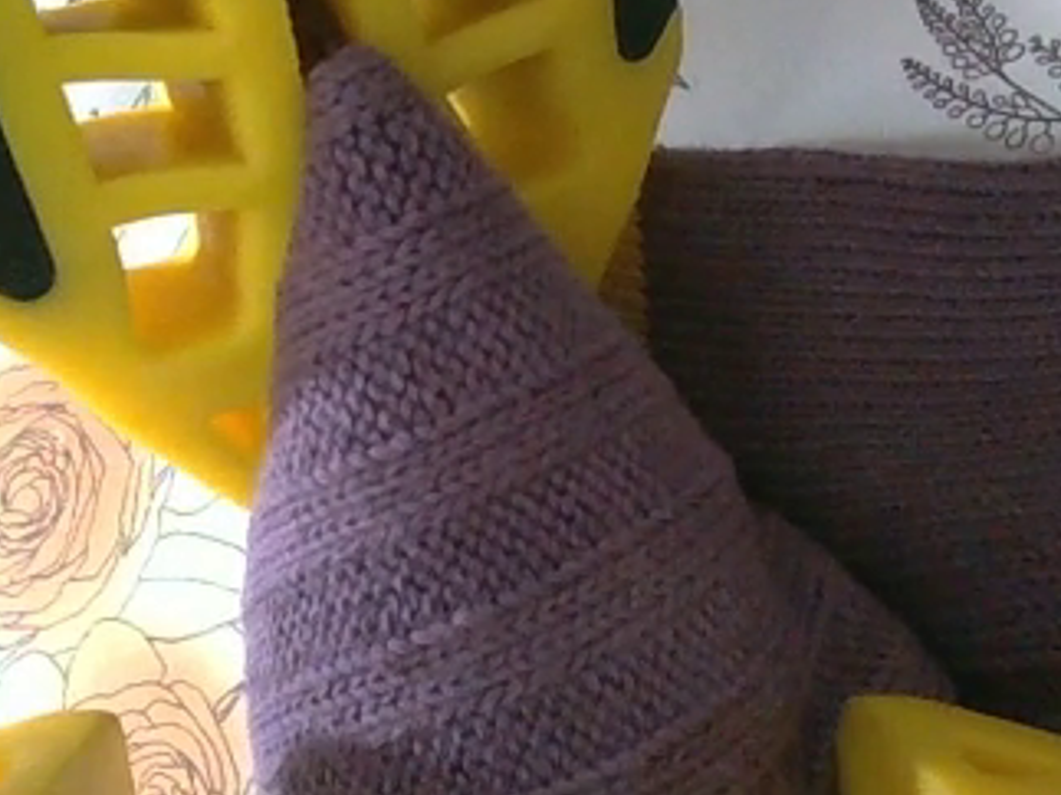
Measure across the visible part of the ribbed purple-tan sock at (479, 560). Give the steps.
Physical size ≈ 4.5 cm
Edge pixels: (251, 557), (833, 565)
Size in pixels = √((833 - 251)² + (565 - 557)²) = 582 px
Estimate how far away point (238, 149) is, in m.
0.09
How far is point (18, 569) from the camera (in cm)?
16.1
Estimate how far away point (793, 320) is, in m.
0.11
